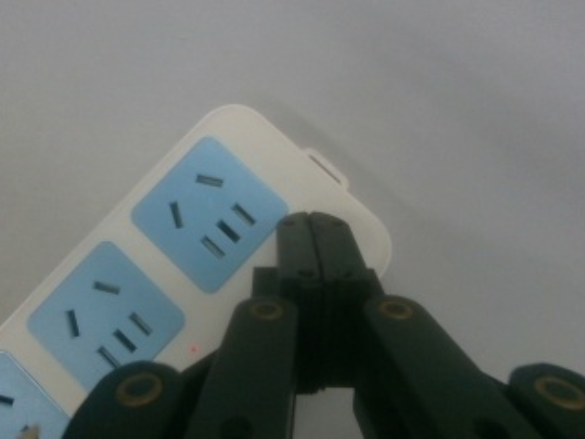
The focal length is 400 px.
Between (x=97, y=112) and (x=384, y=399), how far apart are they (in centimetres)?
14.1

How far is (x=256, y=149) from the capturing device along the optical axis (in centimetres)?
11.8

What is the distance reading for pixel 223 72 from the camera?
0.497 feet

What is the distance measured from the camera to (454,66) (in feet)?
0.504

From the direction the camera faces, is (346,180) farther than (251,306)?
Yes

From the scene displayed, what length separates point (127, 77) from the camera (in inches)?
5.92

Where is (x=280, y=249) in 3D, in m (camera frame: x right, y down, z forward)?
(-0.003, 0.006, 0.085)

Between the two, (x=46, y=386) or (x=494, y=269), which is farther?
(x=494, y=269)

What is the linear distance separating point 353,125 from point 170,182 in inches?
2.84

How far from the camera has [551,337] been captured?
14.2 centimetres

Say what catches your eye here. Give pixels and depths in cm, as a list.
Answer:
- strip [253, 138]: 11.9 cm

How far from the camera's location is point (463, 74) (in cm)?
15.3

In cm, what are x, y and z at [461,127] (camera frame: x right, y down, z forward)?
(6.3, -3.4, 15.1)

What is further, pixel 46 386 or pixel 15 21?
pixel 15 21

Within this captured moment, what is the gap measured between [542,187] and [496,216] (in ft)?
0.067

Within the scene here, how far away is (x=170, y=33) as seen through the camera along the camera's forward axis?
153 millimetres

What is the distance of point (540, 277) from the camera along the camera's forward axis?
14.5cm
